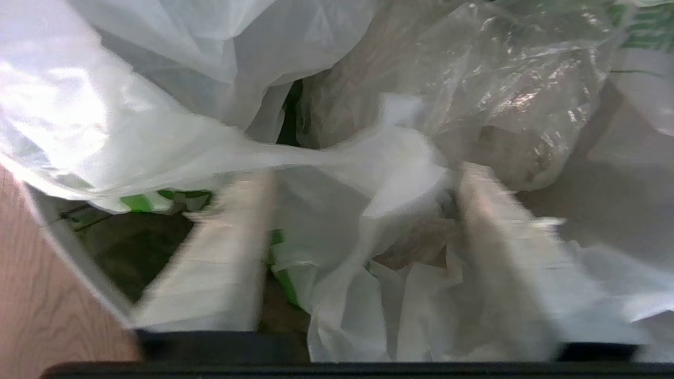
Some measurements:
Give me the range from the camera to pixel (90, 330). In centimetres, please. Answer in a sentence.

Relative to the camera, pixel (90, 330) sits at a depth of 44.8 cm.

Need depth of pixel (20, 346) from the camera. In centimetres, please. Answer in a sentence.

Pixel (20, 346) sits 45.6 cm from the camera.

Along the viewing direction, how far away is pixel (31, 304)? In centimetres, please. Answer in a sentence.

By my estimate, pixel (31, 304) is 44.1 cm from the camera.

